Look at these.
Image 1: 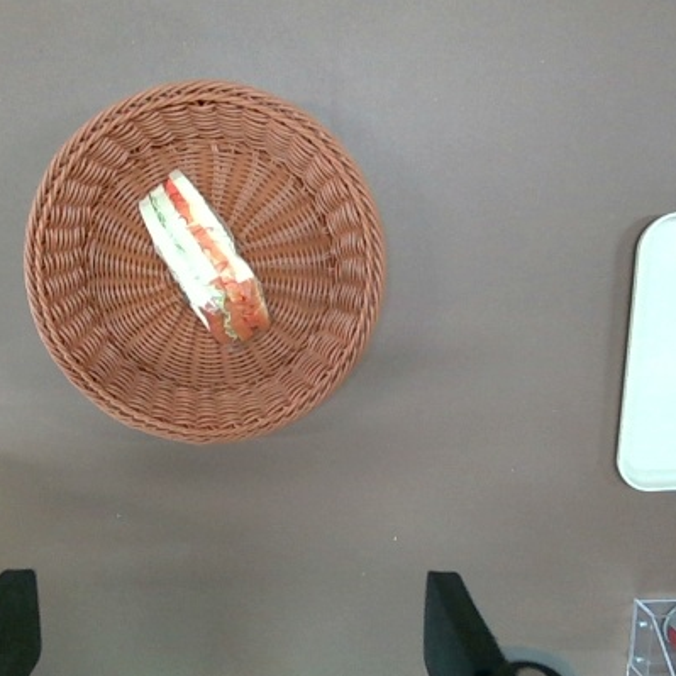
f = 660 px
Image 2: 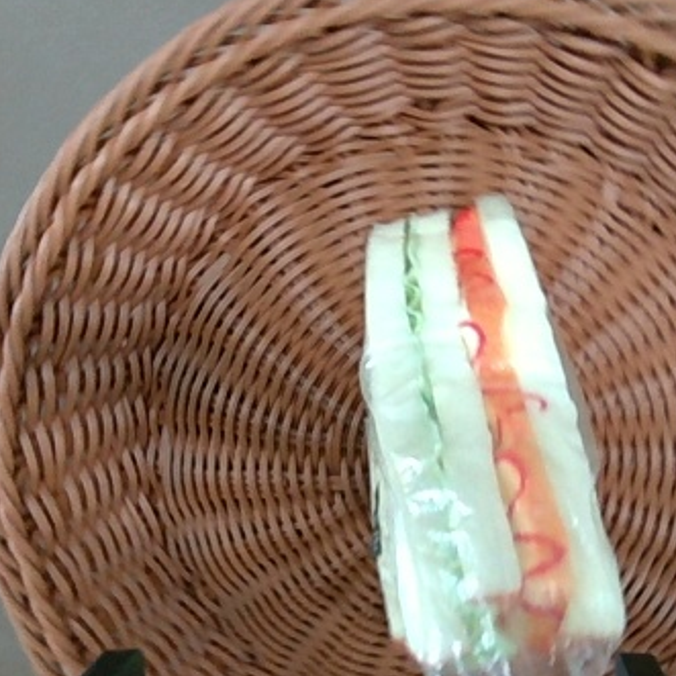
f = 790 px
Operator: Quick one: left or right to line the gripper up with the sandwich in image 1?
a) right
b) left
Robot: b) left
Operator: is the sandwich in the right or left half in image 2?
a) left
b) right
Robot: b) right
